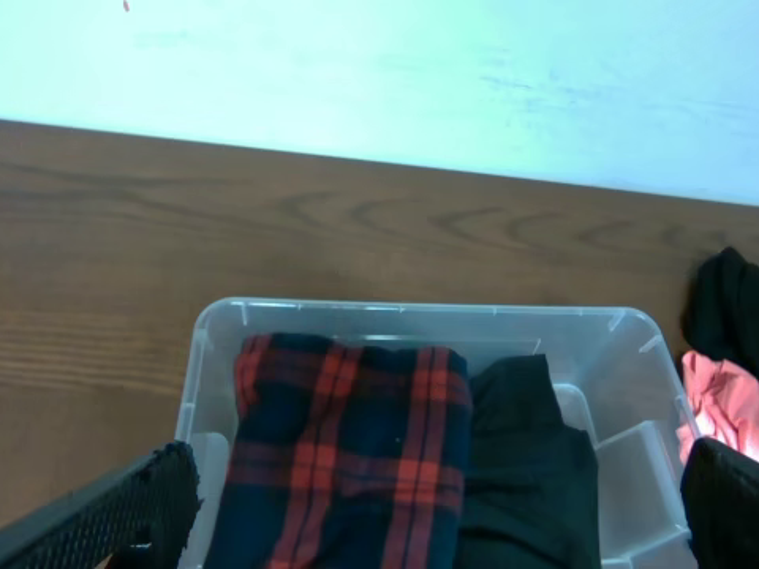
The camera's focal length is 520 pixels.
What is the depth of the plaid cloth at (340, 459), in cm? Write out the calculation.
Real size ≈ 16.1 cm
Opposite edges: (233, 449), (464, 471)
Apparent size = sqrt((464 - 233)^2 + (471 - 449)^2) = 232 px
Distance from the camera = focal length * real size / apparent size = 520 * 16.1 / 232 = 36.1 cm
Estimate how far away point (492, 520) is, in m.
0.41
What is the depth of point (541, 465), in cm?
44.4
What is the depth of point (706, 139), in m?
0.71
